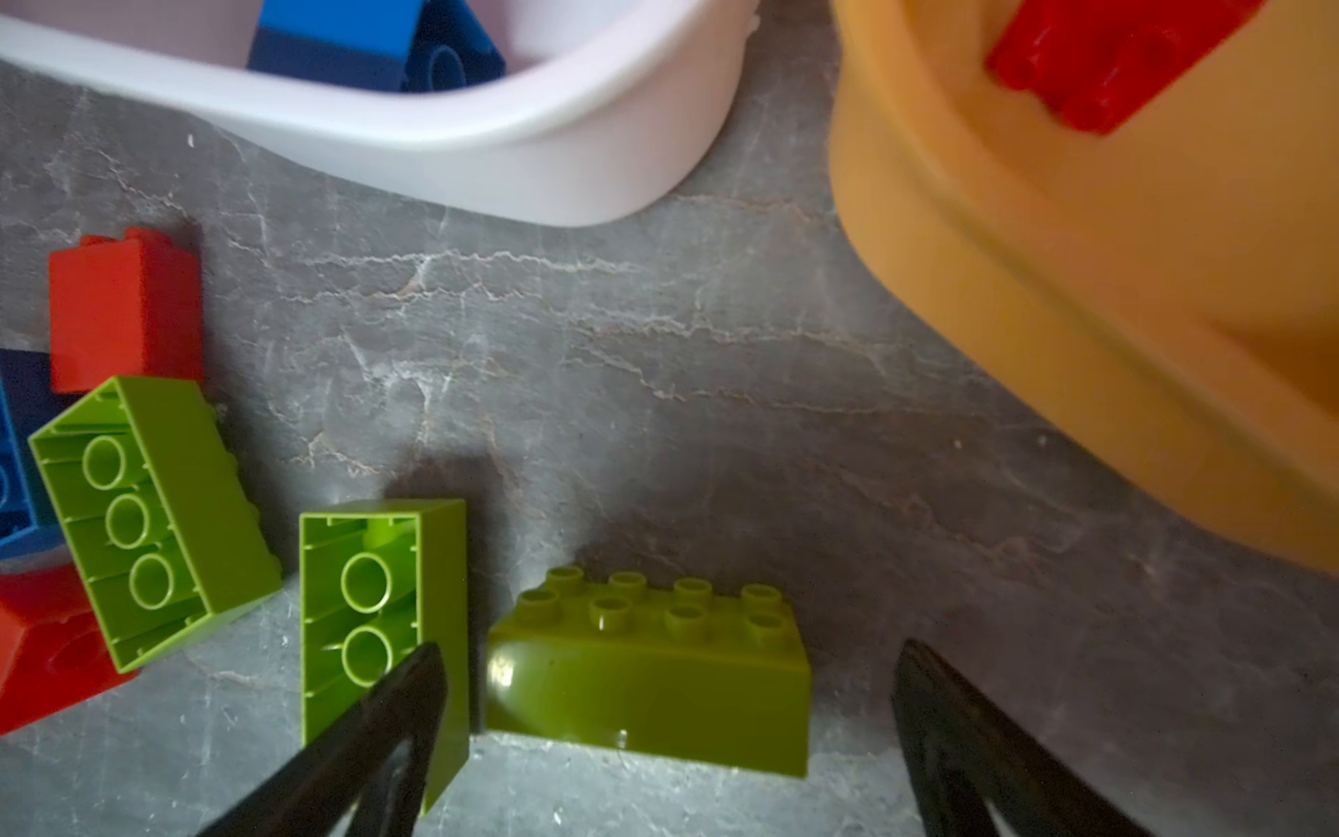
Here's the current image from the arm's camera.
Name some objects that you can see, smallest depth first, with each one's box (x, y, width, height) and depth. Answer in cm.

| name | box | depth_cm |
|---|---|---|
| green toy brick | [486, 567, 326, 210] | 8.9 |
| red toy brick | [987, 0, 277, 135] | 9.2 |
| green toy brick | [301, 500, 170, 313] | 11.6 |
| green toy brick | [29, 377, 252, 296] | 12.4 |

